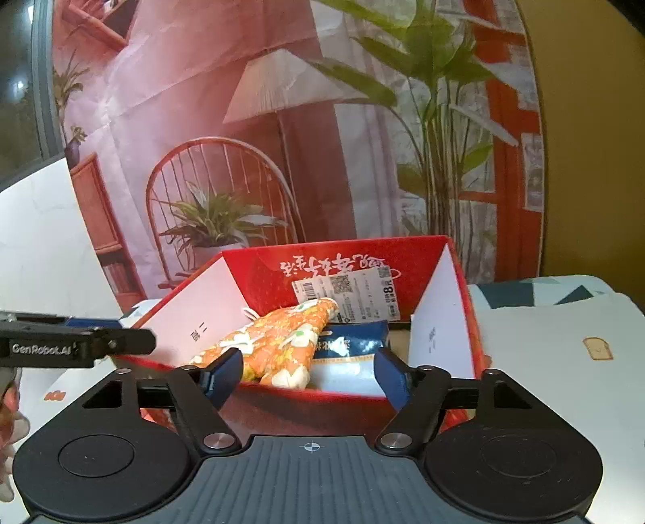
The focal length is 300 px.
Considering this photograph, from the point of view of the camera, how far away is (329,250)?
0.366m

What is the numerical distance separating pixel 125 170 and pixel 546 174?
980mm

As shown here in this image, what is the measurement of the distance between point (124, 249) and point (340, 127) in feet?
2.346

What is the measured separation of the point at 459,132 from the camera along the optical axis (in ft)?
1.444

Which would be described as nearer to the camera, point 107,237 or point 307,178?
point 307,178

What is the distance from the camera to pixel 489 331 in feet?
1.114

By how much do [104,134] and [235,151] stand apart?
43.8 centimetres

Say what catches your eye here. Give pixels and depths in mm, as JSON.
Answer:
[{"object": "shipping label", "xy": [351, 290], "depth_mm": 379}, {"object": "box", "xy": [444, 315], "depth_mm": 249}]

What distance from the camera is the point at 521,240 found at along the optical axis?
0.486 m

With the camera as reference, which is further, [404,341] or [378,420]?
[404,341]

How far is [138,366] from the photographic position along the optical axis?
0.220m

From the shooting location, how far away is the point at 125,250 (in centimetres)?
79.9

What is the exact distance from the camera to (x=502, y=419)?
0.056 metres

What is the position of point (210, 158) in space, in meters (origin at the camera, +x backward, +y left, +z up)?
(-0.593, 0.212, 0.266)

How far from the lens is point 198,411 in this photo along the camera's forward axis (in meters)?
0.067

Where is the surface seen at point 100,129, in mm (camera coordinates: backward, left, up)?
(-615, 579, 426)

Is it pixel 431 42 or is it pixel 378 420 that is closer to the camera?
pixel 378 420

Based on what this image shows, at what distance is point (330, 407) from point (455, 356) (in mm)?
97
